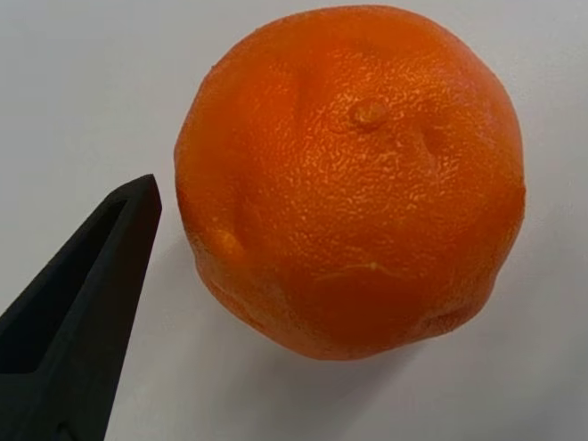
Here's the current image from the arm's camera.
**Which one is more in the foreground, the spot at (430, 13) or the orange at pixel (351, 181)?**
The orange at pixel (351, 181) is closer to the camera.

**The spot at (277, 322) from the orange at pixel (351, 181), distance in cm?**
The distance is about 3.3 cm.

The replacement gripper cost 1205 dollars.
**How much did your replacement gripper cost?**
1205 dollars

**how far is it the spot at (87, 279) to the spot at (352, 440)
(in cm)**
Close to 9.8 cm.

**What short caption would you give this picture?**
Orange fruit beside a black gripper finger

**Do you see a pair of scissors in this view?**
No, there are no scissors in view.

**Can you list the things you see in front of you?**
An orange citrus fruit and a black gripper finger

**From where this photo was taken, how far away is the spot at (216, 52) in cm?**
18.4 cm from the camera.

